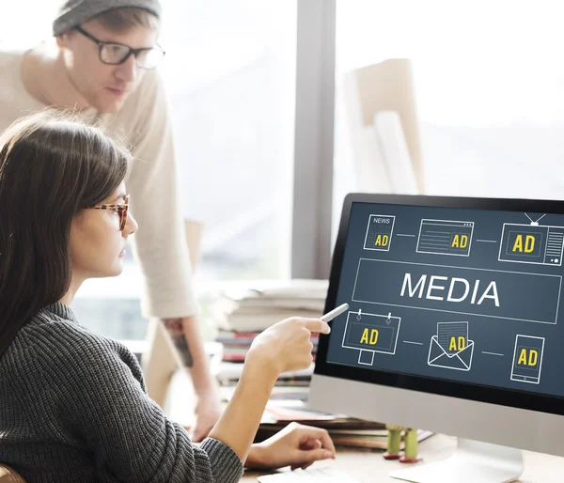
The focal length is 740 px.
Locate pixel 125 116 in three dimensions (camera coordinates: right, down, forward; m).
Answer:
(-0.38, -0.30, 1.78)

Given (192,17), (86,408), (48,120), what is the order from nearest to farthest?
(86,408), (48,120), (192,17)

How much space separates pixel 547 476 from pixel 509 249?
420mm

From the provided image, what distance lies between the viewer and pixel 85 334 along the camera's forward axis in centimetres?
103

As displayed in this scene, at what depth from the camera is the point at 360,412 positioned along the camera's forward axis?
1.32 m

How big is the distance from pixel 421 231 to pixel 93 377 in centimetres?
67

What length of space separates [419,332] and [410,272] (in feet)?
0.37

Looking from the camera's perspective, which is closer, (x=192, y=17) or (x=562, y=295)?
(x=562, y=295)

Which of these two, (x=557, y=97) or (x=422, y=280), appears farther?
(x=557, y=97)

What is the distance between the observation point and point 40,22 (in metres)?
2.14

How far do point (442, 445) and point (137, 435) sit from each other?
2.50ft

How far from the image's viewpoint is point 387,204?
4.67 feet

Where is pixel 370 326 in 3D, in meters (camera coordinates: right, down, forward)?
(0.16, 0.16, 1.36)

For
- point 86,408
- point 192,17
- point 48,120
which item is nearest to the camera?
point 86,408

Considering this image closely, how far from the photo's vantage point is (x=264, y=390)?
3.82 ft

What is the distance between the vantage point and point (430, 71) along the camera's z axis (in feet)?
6.45

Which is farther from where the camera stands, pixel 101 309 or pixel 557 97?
pixel 101 309

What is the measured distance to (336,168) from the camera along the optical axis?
2.25m

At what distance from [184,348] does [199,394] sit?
5.8 inches

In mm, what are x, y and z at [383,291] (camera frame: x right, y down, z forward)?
(188, 93, 1368)

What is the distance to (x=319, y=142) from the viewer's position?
222cm

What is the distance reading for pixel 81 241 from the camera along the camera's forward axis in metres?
1.13

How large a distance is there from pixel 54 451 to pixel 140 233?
2.73 ft
